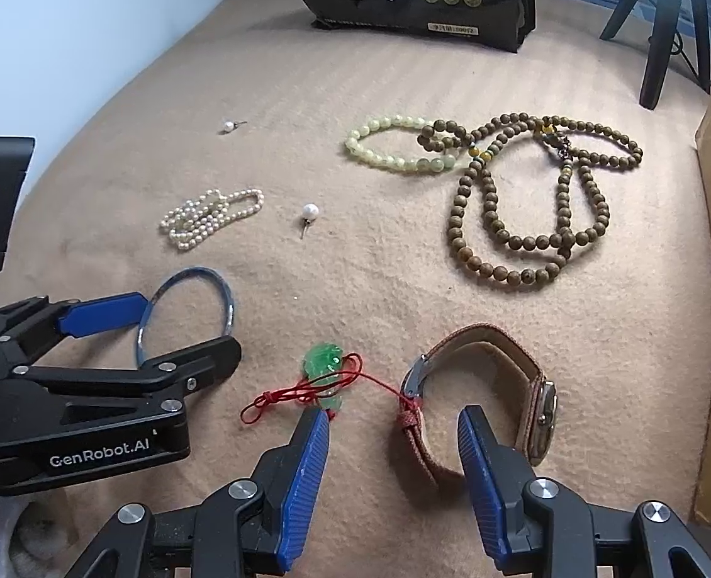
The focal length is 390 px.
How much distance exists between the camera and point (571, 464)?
0.118 metres

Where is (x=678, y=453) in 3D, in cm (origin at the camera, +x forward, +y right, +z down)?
(10.6, 13.1, 6.5)

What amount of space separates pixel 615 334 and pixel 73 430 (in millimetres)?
203

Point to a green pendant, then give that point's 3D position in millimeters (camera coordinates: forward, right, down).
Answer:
(326,361), at (160, -12, 30)

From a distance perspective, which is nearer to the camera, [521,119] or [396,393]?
[396,393]

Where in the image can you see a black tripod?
(660, 24)

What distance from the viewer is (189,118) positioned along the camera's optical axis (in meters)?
0.302

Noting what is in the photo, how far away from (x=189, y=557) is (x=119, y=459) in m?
0.053

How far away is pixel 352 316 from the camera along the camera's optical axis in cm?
17.0

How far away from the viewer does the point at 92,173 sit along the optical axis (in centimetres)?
30.8

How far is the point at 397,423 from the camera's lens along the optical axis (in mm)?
143

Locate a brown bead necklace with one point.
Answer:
[528, 276]

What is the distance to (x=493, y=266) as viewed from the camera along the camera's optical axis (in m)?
0.166

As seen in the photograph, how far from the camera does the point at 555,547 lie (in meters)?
0.050

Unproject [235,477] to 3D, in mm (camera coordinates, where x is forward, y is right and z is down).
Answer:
(146, -53, 79)

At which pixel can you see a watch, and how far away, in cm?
(547,408), 11.6 cm

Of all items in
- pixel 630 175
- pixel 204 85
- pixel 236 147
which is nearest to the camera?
pixel 630 175

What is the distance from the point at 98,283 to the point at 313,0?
0.338 m

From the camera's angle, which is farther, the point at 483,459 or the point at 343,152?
the point at 343,152

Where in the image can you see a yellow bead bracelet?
[383, 160]

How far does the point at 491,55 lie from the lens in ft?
0.869

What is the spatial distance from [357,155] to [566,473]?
0.648 feet
